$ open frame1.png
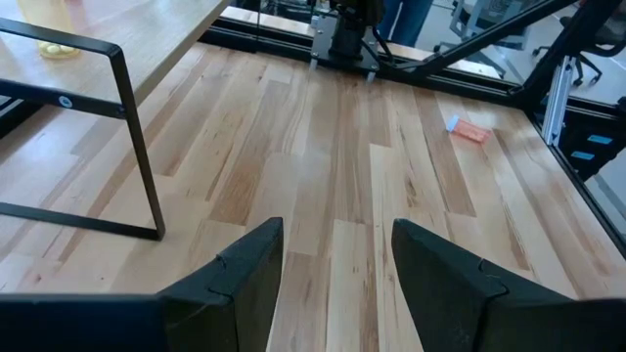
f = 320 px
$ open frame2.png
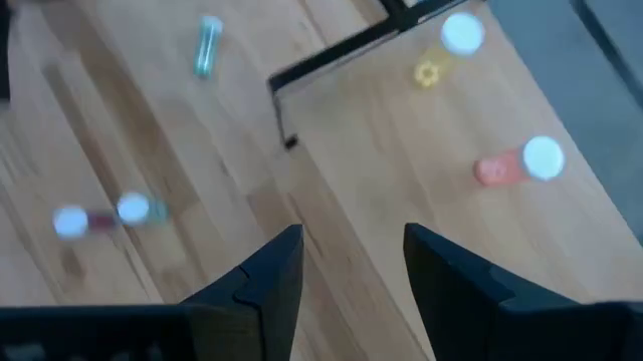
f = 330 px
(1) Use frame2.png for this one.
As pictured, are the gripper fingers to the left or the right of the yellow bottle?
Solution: left
